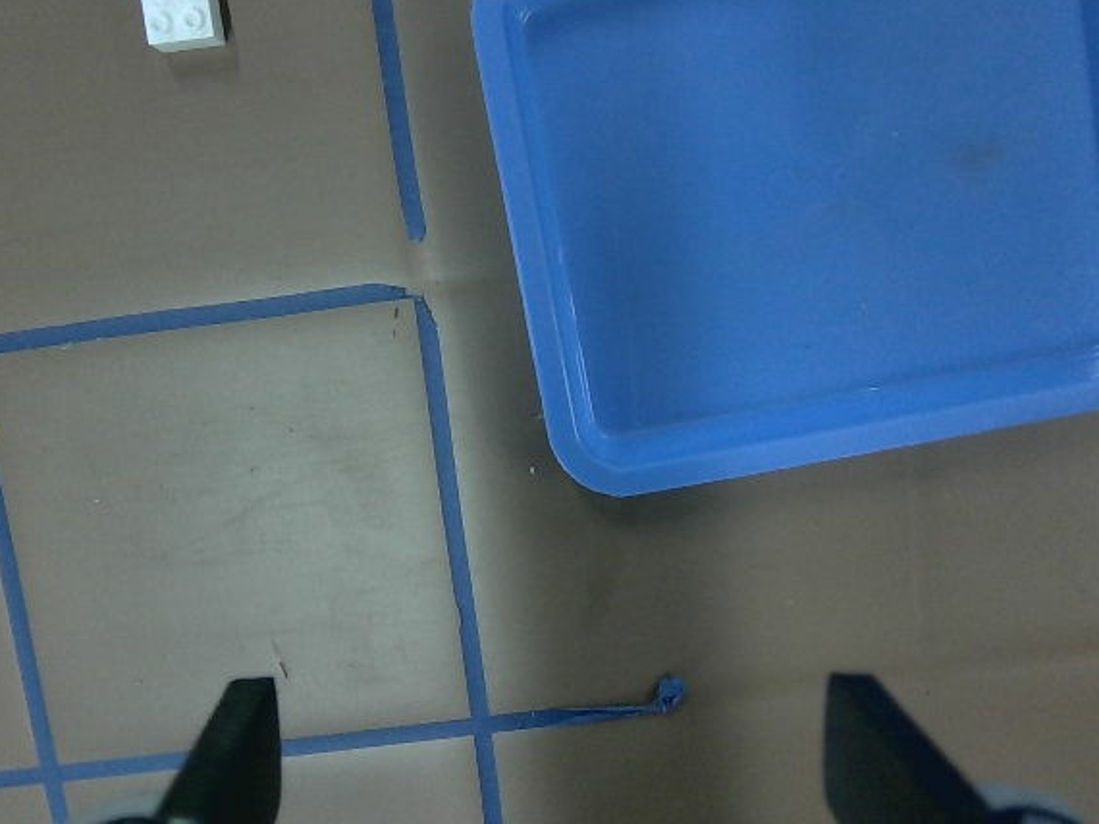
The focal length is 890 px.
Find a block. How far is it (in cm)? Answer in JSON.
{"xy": [182, 10], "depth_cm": 42.1}
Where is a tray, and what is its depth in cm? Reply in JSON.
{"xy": [789, 188], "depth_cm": 44.5}
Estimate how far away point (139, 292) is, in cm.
45.9
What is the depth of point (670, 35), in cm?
43.6
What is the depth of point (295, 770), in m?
0.492
